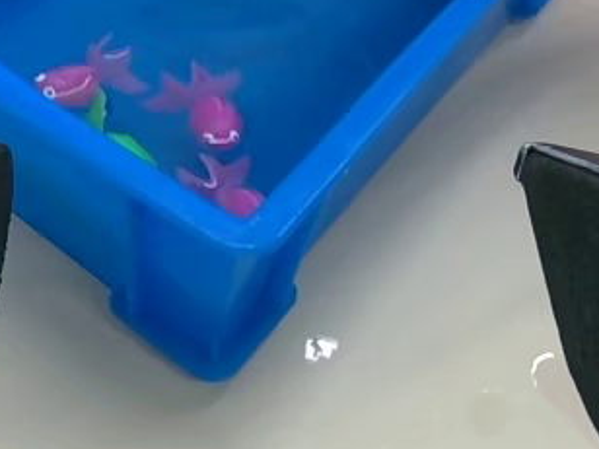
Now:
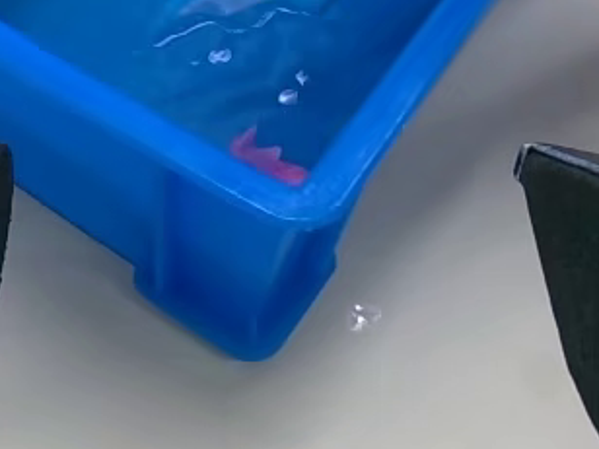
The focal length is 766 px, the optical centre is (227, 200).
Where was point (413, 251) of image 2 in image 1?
[374, 290]
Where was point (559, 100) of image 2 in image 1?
hidden
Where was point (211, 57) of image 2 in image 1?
moved
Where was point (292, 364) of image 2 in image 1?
[253, 388]
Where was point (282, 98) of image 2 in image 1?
moved
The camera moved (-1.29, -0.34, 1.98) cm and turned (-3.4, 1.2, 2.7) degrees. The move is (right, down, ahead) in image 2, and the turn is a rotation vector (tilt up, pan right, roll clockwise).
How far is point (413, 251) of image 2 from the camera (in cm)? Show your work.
Same point in image 1: (374, 290)
Lens distortion: small
Corrected for the turn = (374, 290) rotated by (3.4, -1.2, -2.7) degrees = (360, 237)
Parallax in x = 360 - 413 = -53 px
Pixels from centre = 360 - 227 = 133 px
Depth = (focal length · move right - pixels from centre · move ahead) / parallax = (766 · (-1.29) - 133 · 1.98) / (-53) = (-988.14 - 263.34) / (-53) = -1251.48 / (-53) = 23.6 cm
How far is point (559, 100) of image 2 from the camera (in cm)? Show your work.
Same point in image 1: hidden, so can't triangulate
Depth ≈ 27.8 cm
